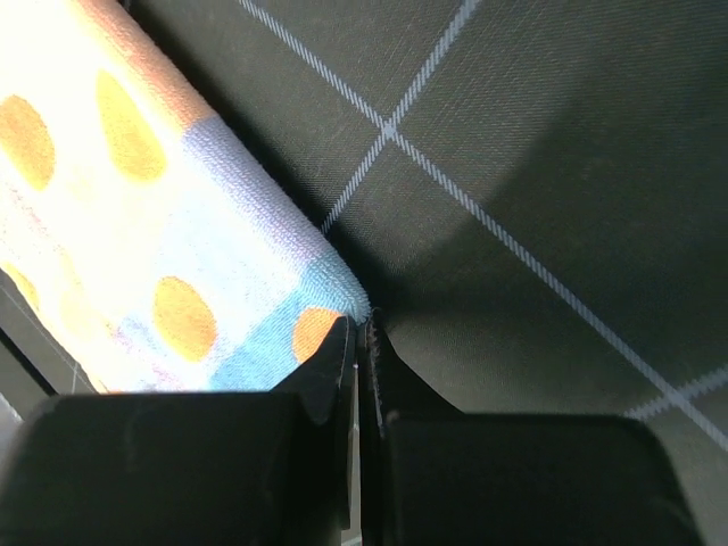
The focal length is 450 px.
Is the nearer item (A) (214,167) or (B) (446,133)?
(B) (446,133)

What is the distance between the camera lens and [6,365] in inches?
17.63

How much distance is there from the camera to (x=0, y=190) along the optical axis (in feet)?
0.82

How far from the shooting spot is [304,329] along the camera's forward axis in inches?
6.50

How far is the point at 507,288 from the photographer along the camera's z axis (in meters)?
0.13

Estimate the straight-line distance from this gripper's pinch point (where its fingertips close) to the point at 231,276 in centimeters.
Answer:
6.0

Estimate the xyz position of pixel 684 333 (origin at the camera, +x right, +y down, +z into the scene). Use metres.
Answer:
(0.077, 0.015, 0.107)

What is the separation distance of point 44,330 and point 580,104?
0.40 meters

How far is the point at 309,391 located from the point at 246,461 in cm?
5.2

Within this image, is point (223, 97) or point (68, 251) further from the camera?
point (68, 251)

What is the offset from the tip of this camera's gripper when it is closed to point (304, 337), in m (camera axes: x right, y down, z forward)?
(-0.020, 0.006, 0.018)

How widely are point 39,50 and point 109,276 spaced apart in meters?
0.10

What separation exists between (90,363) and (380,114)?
265 millimetres

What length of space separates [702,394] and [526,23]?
0.327ft

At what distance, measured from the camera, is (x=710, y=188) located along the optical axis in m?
0.09

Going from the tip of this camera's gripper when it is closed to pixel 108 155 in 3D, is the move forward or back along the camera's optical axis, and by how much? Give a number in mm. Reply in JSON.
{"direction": "forward", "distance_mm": 38}

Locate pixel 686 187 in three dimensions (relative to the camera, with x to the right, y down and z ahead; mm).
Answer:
(69, -18, 95)

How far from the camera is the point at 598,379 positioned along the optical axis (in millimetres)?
123

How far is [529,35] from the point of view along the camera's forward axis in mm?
99

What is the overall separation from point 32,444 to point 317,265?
116 mm

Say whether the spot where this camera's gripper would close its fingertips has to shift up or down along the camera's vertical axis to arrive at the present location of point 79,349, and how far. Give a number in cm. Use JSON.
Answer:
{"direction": "down", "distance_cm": 3.2}

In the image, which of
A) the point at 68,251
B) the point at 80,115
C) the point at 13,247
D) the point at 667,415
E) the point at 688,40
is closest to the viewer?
the point at 688,40

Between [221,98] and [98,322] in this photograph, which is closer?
[221,98]

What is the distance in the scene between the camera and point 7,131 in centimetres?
22.1

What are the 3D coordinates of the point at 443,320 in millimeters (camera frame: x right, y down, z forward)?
(25, 15, 143)

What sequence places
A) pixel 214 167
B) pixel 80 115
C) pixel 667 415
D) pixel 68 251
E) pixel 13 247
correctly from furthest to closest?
pixel 13 247 > pixel 68 251 > pixel 80 115 > pixel 214 167 > pixel 667 415

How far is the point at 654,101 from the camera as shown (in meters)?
0.09
